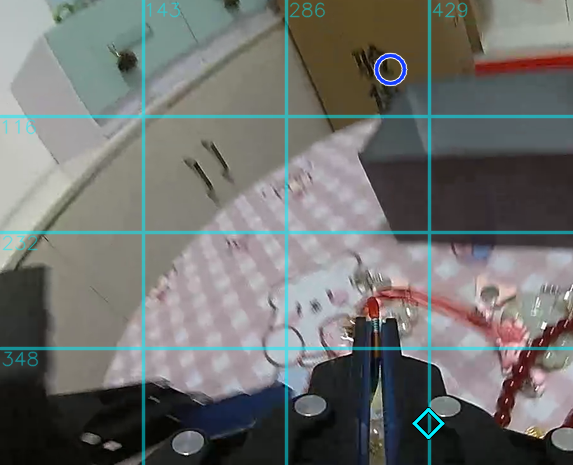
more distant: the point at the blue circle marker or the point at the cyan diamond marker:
The point at the blue circle marker
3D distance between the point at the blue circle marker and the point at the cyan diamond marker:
1093 millimetres
